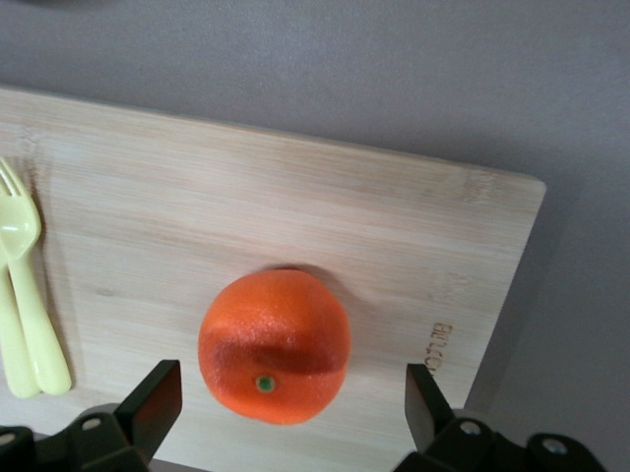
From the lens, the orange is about 16.3 centimetres away.
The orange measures 7.1 centimetres across.
